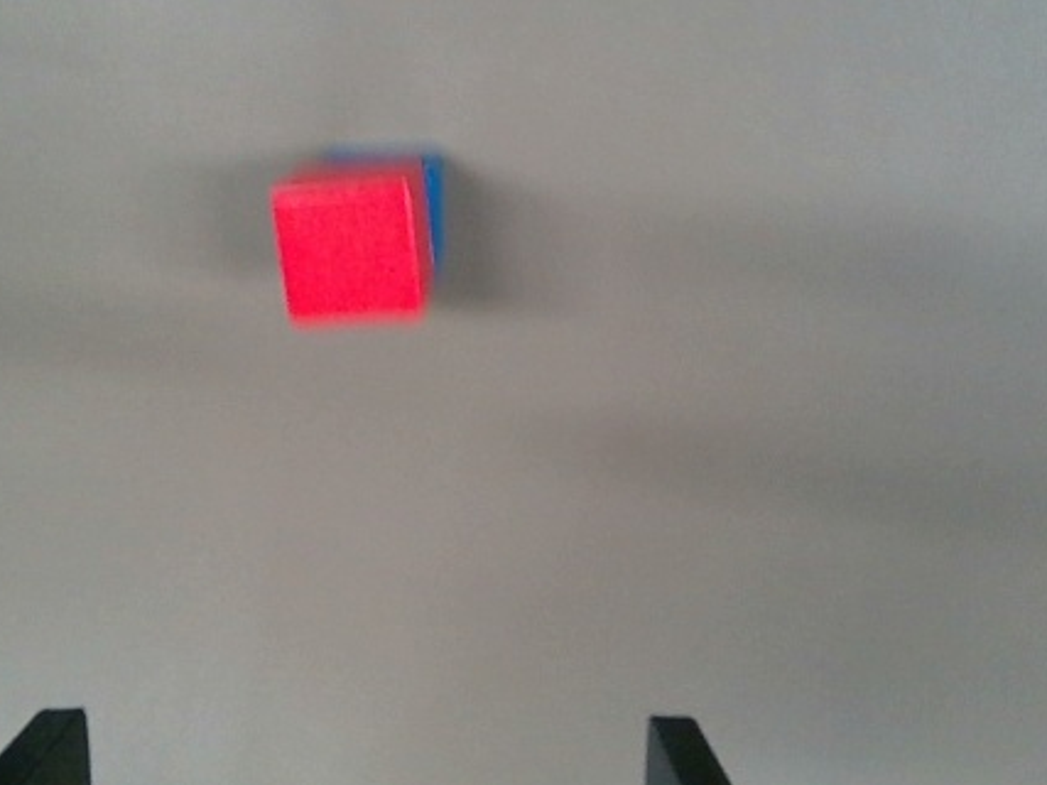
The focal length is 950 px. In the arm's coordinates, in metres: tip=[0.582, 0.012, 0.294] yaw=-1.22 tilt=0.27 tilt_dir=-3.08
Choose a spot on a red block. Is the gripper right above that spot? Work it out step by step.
Red block: pixel (354, 244)
Spot straight below the gripper: (459, 293)
Offset right in the image ≈ -0.033 m
Offset up in the image ≈ 0.042 m
Image right, in the arm's axes = (cos(yaw), sin(yaw)) = (cos(-1.22), sin(-1.22)) = (0.344, -0.939)
Image up, in the arm's axes = (-sin(yaw), cos(yaw)) = (0.939, 0.344)
Move = offset right × image right + offset up × image up = -0.033 × (0.344, -0.939) + 0.042 × (0.939, 0.344) = (0.028, 0.045) m
New position = tip + move = (0.582, 0.012) + (0.028, 0.045) = (0.610, 0.057) m
Length of the move = √(0.028² + 0.045²) = 0.053 m
Lined up (within 0.02 m)? 0.053 ≥ 0.02, so no
